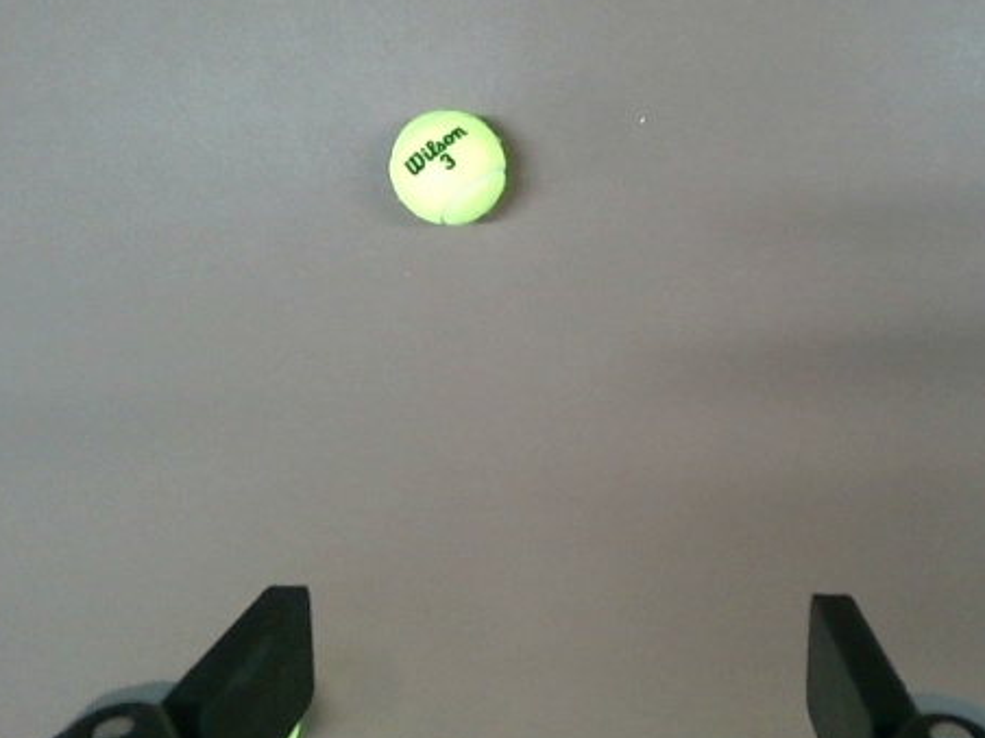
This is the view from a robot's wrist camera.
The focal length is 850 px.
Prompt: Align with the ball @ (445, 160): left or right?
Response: left

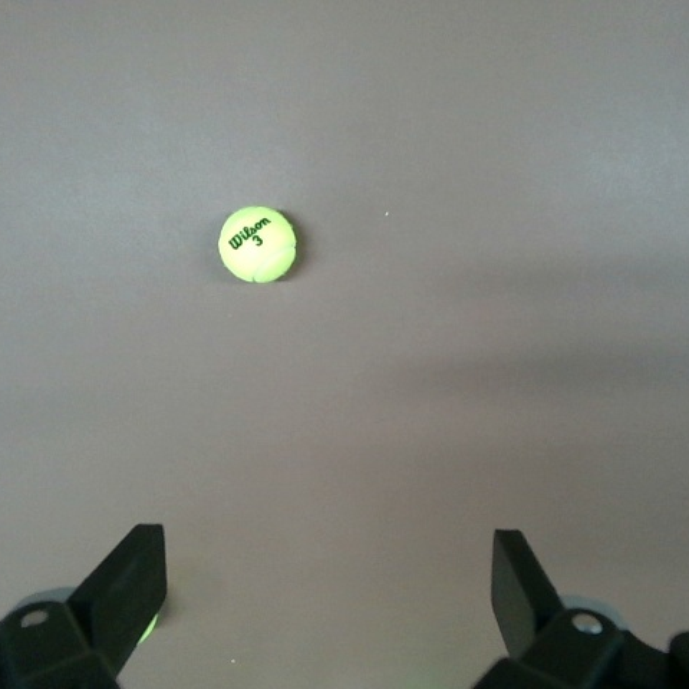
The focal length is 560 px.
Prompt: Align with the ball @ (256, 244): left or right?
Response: left

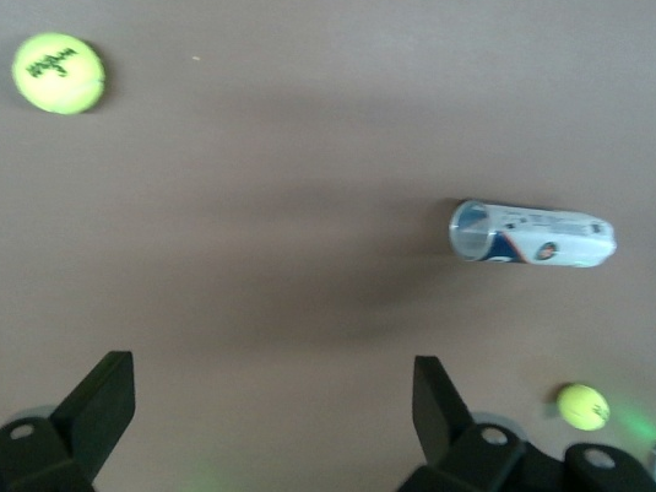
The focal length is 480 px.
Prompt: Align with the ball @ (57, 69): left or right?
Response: left

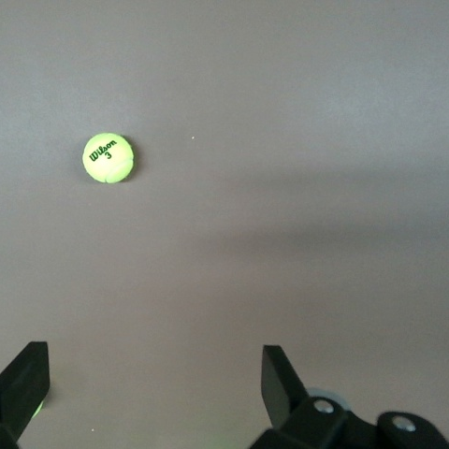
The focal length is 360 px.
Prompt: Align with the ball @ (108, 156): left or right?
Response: left

